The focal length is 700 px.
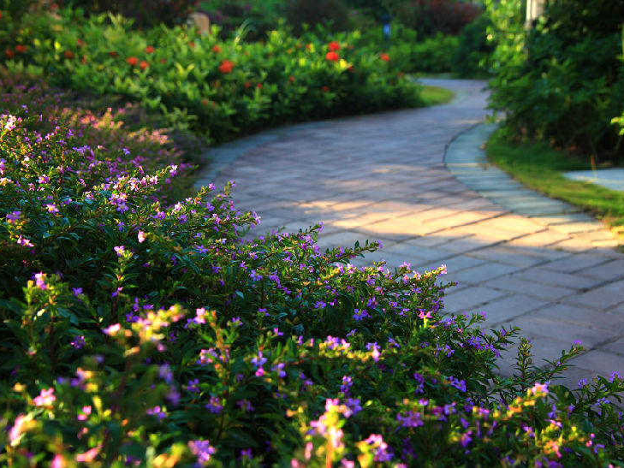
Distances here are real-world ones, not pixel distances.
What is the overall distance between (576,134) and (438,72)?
12514 mm

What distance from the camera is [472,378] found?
5.92ft

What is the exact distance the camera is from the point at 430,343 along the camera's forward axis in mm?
1730

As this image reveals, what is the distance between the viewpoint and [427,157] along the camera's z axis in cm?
702

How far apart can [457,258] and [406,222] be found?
0.76 m

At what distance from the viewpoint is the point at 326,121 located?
9748 millimetres

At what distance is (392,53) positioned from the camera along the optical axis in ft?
43.2

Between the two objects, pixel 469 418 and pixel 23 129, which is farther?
pixel 23 129

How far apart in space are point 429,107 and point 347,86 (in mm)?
1622

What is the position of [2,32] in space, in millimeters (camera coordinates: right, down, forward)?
(-3803, -2486, 8578)

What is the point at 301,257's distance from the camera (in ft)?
6.75

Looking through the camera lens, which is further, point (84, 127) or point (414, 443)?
point (84, 127)

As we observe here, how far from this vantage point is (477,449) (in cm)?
134

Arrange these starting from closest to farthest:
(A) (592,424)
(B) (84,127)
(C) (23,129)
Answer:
(A) (592,424)
(C) (23,129)
(B) (84,127)

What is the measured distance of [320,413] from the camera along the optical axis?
1.35m

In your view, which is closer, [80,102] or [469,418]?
[469,418]

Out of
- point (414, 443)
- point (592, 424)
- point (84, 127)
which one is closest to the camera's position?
point (414, 443)

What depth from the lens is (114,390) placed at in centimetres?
112

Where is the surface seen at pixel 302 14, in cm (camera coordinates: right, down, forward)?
(-23, -536, 1719)

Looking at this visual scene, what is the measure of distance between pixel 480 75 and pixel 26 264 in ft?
53.8

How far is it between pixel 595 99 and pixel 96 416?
6140mm

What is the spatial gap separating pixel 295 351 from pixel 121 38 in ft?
28.9

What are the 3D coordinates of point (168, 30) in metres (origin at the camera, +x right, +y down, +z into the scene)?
(-2.32, -3.28, 11.27)
